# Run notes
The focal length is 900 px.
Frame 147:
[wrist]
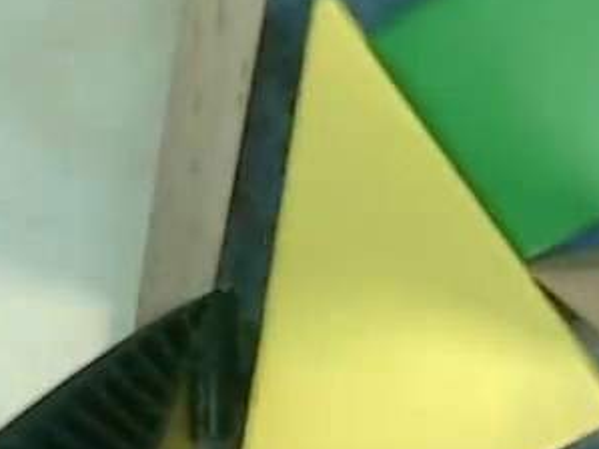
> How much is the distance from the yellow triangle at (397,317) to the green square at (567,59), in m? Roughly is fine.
Approx. 0.04 m
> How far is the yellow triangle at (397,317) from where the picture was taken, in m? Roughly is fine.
Approx. 0.12 m
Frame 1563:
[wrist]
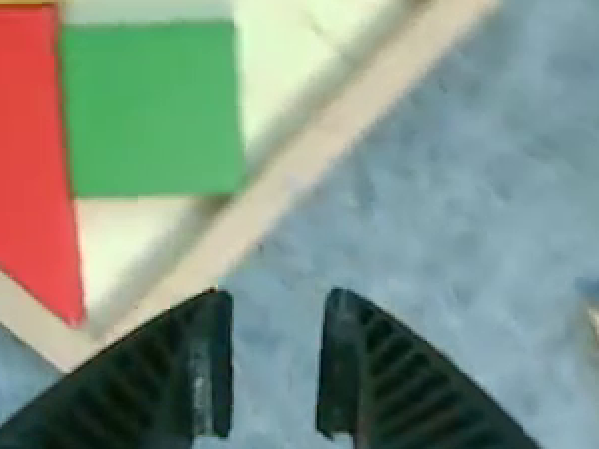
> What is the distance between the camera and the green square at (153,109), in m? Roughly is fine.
Approx. 0.18 m
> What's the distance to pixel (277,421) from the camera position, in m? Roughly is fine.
Approx. 0.21 m
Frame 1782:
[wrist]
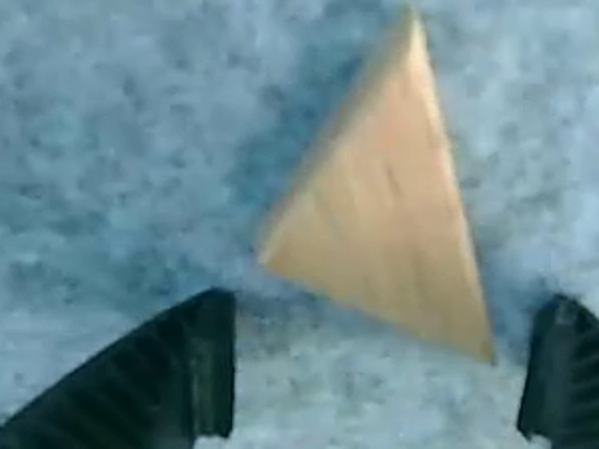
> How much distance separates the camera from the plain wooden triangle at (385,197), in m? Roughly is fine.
Approx. 0.10 m
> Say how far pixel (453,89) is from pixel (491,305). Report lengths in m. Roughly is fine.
Approx. 0.03 m
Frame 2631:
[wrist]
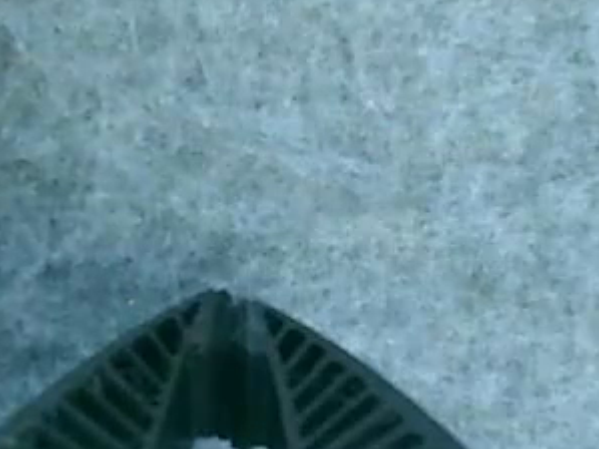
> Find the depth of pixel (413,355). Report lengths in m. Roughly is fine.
Approx. 0.14 m
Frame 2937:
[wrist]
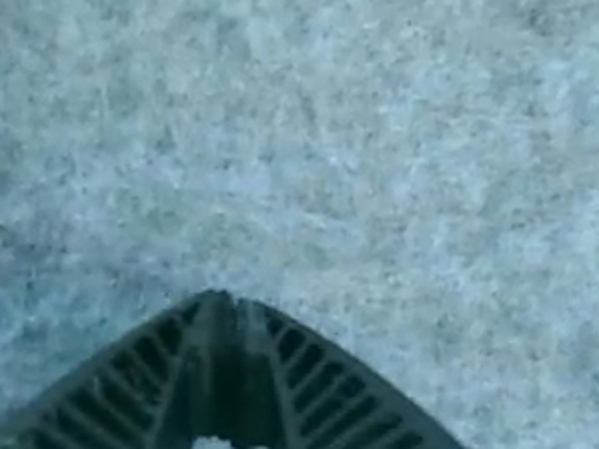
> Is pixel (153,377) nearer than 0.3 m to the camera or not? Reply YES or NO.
YES
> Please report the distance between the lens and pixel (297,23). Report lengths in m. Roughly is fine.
Approx. 0.16 m
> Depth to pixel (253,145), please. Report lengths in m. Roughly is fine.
Approx. 0.15 m
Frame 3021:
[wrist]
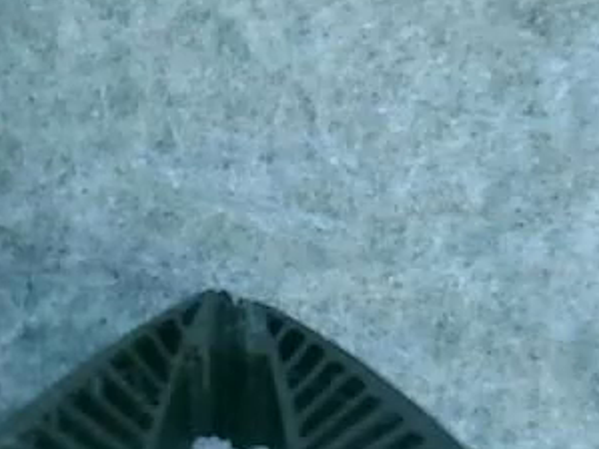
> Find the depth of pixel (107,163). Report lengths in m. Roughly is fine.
Approx. 0.15 m
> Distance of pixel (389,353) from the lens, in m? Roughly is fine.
Approx. 0.15 m
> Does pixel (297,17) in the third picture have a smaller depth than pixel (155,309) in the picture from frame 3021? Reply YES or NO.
YES
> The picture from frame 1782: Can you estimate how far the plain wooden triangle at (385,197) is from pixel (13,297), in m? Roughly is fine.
Approx. 0.05 m
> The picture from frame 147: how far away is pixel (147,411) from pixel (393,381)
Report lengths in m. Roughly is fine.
Approx. 0.03 m
